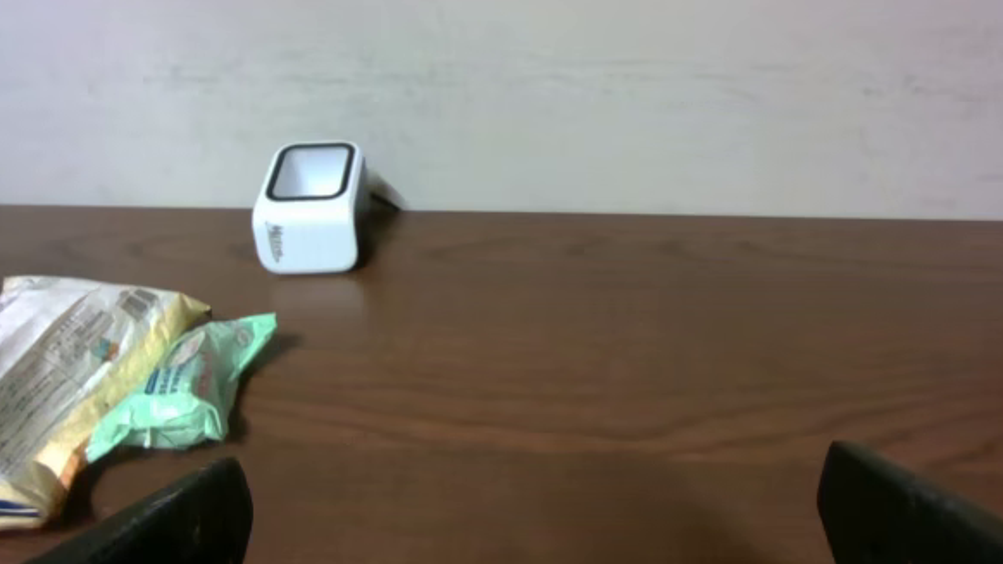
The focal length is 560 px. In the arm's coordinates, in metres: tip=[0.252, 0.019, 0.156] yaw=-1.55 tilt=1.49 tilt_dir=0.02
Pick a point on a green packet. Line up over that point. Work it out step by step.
Green packet: pixel (171, 414)
Going straight down, the gripper lands: below the image
Error right in the image: about -0.197 m
Error up in the image: about 0.168 m
Image right, in the arm's axes = (cos(yaw), sin(yaw)) = (cos(-1.55), sin(-1.55)) = (0.021, -1.000)
Image up, in the arm's axes = (-sin(yaw), cos(yaw)) = (1.000, 0.021)
Move = error right * image right + error up * image up = -0.197 * (0.021, -1.000) + 0.168 * (1.000, 0.021) = (0.164, 0.201) m
Target = tip + move = (0.252, 0.019) + (0.164, 0.201) = (0.416, 0.220) m
Distance to move = sqrt(0.164^2 + 0.201^2) = 0.259 m
Lined up before moving (within 0.02 m)? 0.259 >= 0.02, so no
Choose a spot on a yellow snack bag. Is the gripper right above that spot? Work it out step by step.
Yellow snack bag: pixel (78, 335)
Going straight down, the gripper lands: below the image
Error right in the image: about -0.271 m
Error up in the image: about 0.213 m
Image right, in the arm's axes = (cos(yaw), sin(yaw)) = (cos(-1.55), sin(-1.55)) = (0.021, -1.000)
Image up, in the arm's axes = (-sin(yaw), cos(yaw)) = (1.000, 0.021)
Move = error right * image right + error up * image up = -0.271 * (0.021, -1.000) + 0.213 * (1.000, 0.021) = (0.207, 0.275) m
Target = tip + move = (0.252, 0.019) + (0.207, 0.275) = (0.459, 0.294) m
Distance to move = sqrt(0.207^2 + 0.275^2) = 0.344 m
Lined up (within 0.02 m)? 0.344 >= 0.02, so no
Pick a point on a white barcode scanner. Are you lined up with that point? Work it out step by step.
White barcode scanner: pixel (312, 200)
Going straight down, the gripper lands: below the image
Error right in the image: about -0.183 m
Error up in the image: about 0.390 m
Image right, in the arm's axes = (cos(yaw), sin(yaw)) = (cos(-1.55), sin(-1.55)) = (0.021, -1.000)
Image up, in the arm's axes = (-sin(yaw), cos(yaw)) = (1.000, 0.021)
Move = error right * image right + error up * image up = -0.183 * (0.021, -1.000) + 0.390 * (1.000, 0.021) = (0.386, 0.191) m
Target = tip + move = (0.252, 0.019) + (0.386, 0.191) = (0.638, 0.210) m
Distance to move = sqrt(0.386^2 + 0.191^2) = 0.431 m
Lined up (within 0.02 m)? 0.431 >= 0.02, so no
